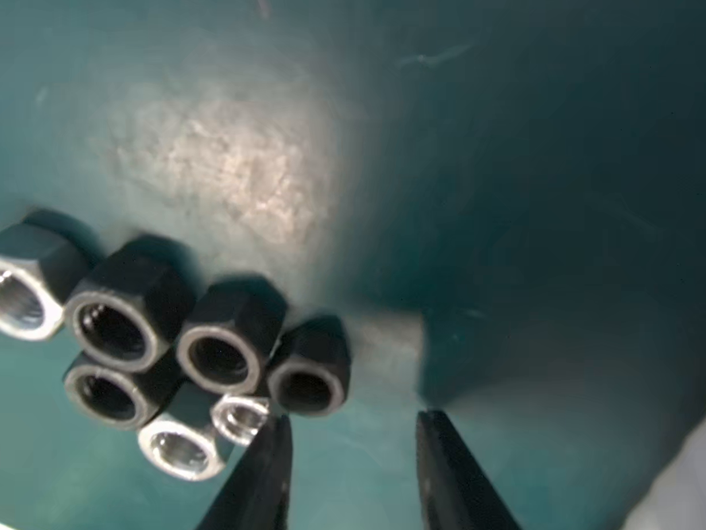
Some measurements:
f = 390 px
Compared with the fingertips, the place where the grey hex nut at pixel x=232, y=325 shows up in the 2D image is higher.
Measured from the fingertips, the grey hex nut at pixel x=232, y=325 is 4 centimeters away.
